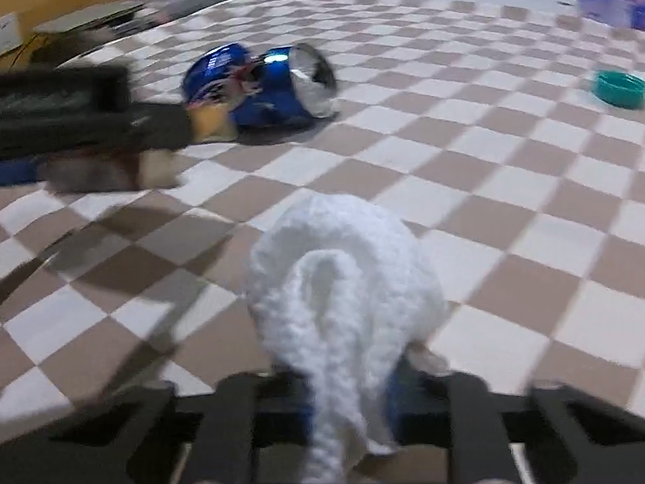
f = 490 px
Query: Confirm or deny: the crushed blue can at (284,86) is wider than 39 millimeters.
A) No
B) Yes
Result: B
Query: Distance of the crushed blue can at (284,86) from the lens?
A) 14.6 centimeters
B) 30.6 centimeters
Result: B
